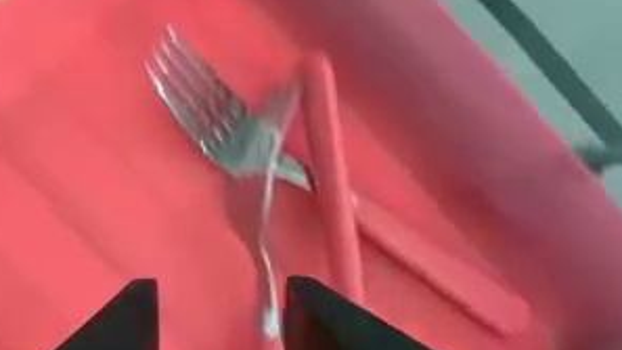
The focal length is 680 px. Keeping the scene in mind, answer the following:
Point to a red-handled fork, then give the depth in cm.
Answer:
[241, 145], 25.9 cm

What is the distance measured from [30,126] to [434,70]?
0.479 feet

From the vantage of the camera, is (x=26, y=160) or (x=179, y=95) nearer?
(x=26, y=160)

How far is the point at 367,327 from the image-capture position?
8.9 cm

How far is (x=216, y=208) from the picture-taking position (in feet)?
0.83

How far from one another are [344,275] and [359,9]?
0.320ft

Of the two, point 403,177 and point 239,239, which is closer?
point 239,239

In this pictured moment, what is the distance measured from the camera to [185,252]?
242 millimetres

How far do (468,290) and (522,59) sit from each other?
1370 mm

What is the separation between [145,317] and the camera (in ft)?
0.28

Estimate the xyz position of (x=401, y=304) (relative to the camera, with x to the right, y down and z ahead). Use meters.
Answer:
(0.034, 0.051, 0.281)

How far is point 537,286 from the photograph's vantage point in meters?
0.30

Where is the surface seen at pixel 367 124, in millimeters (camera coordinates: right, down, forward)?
(21, -20, 288)

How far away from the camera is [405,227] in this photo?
28.6 cm

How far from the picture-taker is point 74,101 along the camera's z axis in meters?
0.24

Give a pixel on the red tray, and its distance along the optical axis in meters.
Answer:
(24, 183), 0.221 meters

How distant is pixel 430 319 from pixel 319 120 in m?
0.09

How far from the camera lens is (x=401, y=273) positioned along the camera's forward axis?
28.4 cm

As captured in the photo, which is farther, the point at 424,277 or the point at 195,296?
the point at 424,277
